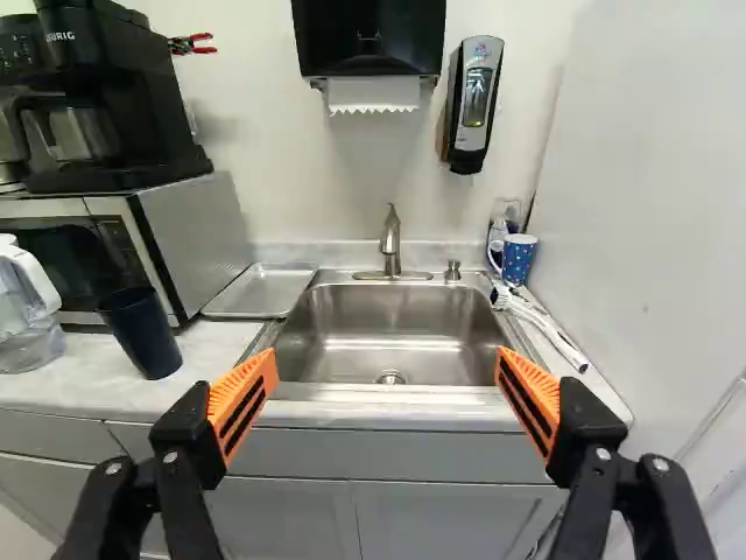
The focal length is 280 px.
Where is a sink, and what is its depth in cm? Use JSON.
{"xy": [391, 331], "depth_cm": 91.4}
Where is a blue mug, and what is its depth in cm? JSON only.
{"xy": [518, 263], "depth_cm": 78.6}
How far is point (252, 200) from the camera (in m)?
0.90
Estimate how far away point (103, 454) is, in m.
0.54
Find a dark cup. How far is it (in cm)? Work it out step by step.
Position in the image: (140, 337)
Endpoints: (121, 289), (165, 376)
Apparent span = sqrt((165 - 121)^2 + (376 - 289)^2) = 97 px
Physical span ≈ 17.8 cm
Distance = focal length * physical span / apparent span = 280 * 17.8 / 97 = 51.4 cm
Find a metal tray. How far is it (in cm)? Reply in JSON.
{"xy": [262, 292], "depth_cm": 81.6}
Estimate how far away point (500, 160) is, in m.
0.81
